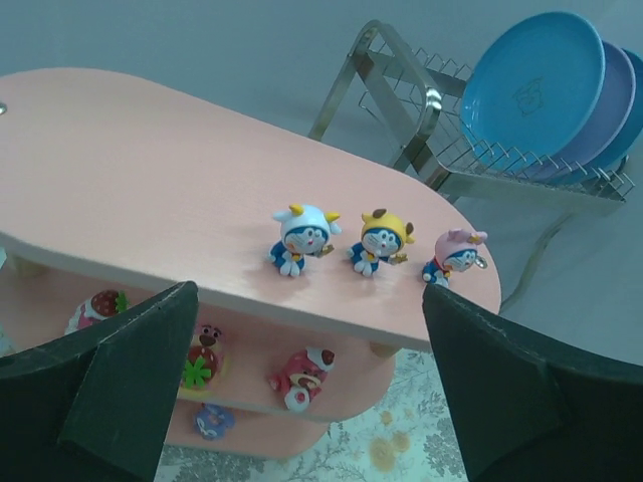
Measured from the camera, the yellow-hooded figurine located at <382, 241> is 247 millimeters away.
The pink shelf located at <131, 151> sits 258 millimeters from the camera.
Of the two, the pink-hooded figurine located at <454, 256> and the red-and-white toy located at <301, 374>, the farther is the red-and-white toy.
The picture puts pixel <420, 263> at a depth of 302 millimeters.
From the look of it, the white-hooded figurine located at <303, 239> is 223 millimeters from the camera.
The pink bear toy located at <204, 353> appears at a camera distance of 311 millimeters.
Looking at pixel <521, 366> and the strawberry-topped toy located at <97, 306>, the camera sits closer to pixel <521, 366>.
